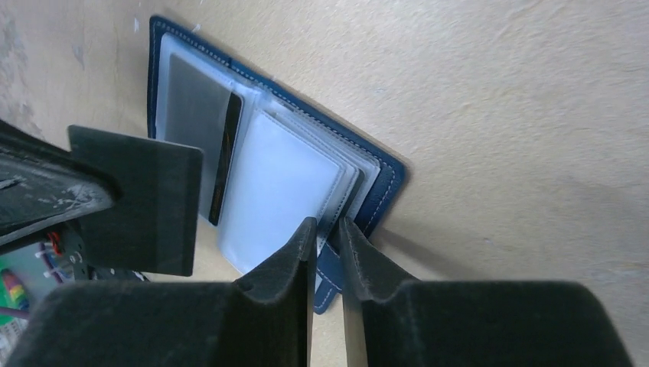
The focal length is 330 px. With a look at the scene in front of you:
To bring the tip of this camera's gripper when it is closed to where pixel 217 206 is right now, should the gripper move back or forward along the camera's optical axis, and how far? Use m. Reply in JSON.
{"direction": "forward", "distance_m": 0.047}

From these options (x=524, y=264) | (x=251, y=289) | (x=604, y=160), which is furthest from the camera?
(x=524, y=264)

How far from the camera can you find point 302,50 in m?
0.142

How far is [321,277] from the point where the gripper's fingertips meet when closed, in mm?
39

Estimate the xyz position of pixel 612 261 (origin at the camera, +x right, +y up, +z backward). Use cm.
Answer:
(9.2, -2.4, -10.7)

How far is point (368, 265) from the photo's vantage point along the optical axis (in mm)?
89

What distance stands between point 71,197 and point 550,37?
191 millimetres

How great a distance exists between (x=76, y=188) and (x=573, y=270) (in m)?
0.198

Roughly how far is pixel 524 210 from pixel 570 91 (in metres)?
0.041

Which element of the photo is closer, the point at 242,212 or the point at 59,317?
the point at 59,317

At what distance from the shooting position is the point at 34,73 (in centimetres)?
29.6

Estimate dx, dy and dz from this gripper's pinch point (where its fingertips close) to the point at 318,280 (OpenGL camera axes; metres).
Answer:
(-0.005, -0.033, -0.027)

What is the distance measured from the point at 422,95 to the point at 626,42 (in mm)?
57

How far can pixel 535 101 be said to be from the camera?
104mm

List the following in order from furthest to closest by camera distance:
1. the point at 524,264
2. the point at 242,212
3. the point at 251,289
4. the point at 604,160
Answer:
the point at 242,212, the point at 524,264, the point at 604,160, the point at 251,289

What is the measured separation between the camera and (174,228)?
16.6 cm

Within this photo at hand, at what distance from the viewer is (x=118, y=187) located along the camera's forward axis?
152 mm

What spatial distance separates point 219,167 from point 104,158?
54 millimetres

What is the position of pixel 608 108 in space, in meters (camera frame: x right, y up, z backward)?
(0.080, 0.023, -0.095)

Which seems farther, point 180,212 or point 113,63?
point 113,63

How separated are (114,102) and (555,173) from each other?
27.2cm

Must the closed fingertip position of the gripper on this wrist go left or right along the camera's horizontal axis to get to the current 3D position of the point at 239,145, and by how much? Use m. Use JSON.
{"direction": "left", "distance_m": 0.045}

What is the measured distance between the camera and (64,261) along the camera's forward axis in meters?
0.396

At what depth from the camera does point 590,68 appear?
0.309 feet

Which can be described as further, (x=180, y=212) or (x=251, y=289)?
(x=180, y=212)

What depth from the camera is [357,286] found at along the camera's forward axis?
7.5 centimetres

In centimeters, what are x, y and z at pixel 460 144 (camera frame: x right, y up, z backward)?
(4.7, 1.6, -12.1)
